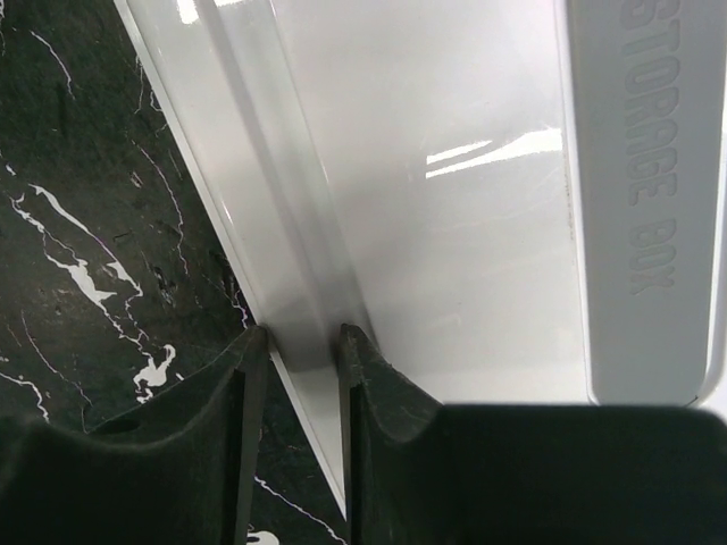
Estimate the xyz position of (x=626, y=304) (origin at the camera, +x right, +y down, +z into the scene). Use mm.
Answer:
(76, 9, 148)

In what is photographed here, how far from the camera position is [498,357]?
0.158 meters

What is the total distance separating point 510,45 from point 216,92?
7.2cm

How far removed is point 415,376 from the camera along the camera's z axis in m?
0.162

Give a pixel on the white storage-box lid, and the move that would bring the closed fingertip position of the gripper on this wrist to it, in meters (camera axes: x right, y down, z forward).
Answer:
(434, 206), offset (0.038, -0.037, -0.013)

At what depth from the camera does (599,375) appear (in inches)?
6.31

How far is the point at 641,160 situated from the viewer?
129 millimetres

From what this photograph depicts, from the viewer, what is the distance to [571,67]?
0.118 m

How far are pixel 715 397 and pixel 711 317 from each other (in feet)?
0.107

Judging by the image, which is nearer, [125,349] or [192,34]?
[192,34]

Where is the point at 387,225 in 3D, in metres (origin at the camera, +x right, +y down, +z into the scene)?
(0.006, -0.013, 0.138)

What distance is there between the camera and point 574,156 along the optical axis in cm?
12.8

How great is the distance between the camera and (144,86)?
0.123 m

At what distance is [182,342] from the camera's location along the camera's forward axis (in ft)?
0.526

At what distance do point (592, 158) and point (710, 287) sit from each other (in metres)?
0.055

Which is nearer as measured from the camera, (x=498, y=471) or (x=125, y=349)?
(x=498, y=471)

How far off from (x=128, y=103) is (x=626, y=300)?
14.9 cm

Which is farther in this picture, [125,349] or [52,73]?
[125,349]
